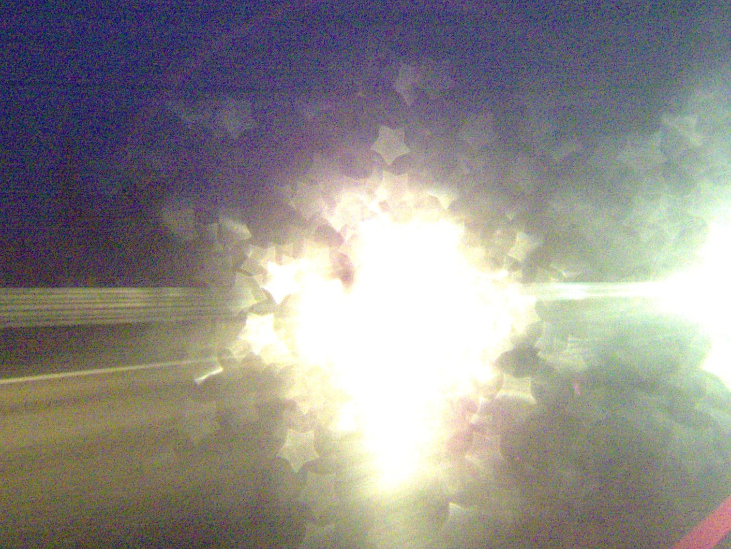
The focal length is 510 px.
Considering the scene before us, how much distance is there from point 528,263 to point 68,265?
20753mm

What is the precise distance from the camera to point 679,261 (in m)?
40.9

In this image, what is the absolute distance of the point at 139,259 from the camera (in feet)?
49.9

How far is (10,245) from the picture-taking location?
12577mm

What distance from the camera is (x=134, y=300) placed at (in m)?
11.2

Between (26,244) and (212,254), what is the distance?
15.8 ft

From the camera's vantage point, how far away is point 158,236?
1533 cm

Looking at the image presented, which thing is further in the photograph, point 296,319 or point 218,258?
point 218,258

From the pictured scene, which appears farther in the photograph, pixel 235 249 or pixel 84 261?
pixel 235 249

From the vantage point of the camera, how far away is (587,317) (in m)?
17.0

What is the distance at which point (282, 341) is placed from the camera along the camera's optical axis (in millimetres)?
11082

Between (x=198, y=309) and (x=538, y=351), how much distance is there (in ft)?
24.9

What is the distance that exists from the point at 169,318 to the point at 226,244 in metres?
5.65

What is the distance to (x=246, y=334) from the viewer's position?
1249 centimetres

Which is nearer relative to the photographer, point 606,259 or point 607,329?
point 607,329

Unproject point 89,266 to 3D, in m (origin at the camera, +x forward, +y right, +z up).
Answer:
(13.92, -7.40, 0.19)

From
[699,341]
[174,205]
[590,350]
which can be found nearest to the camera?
[590,350]

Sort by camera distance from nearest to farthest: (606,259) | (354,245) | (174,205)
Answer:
(174,205), (354,245), (606,259)

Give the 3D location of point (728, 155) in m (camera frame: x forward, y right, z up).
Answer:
(2.31, 1.66, 0.53)

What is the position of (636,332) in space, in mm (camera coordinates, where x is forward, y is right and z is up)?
(12753, 6793, -1397)

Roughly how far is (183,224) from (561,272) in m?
20.3

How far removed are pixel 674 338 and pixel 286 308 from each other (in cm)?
936

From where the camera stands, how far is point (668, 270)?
4103 cm
